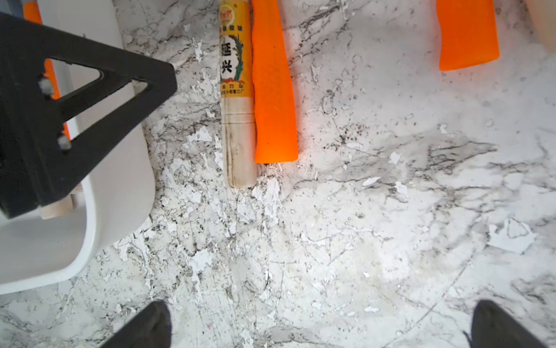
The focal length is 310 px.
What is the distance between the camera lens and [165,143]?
280mm

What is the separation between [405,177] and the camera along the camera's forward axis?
0.202 metres

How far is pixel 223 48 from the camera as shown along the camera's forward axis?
21.8cm

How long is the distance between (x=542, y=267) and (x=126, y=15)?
0.354 meters

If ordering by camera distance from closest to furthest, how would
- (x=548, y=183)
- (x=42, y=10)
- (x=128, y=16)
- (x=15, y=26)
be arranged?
(x=15, y=26) → (x=548, y=183) → (x=42, y=10) → (x=128, y=16)

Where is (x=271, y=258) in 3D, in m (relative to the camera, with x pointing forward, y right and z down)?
(0.255, -0.003, 0.061)

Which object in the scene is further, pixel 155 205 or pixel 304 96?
pixel 155 205

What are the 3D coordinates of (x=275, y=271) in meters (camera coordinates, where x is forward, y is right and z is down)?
(0.254, 0.000, 0.070)

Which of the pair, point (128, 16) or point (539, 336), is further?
point (128, 16)

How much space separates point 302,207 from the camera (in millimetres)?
237

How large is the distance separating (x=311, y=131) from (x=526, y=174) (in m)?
0.138

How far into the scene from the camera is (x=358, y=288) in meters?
0.228

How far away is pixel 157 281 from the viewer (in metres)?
0.307

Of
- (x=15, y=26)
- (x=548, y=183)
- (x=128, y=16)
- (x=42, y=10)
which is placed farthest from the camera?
(x=128, y=16)

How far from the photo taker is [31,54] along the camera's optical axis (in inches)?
4.48

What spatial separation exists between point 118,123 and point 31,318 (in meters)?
0.358

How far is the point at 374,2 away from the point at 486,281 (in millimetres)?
182

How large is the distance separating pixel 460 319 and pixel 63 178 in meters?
0.230

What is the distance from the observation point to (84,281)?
0.347m

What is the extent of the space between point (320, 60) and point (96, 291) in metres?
0.303

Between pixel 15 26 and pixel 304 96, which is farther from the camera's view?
pixel 304 96

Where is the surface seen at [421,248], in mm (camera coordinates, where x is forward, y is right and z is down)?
(205, 97, 46)

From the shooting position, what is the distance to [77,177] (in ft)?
0.415
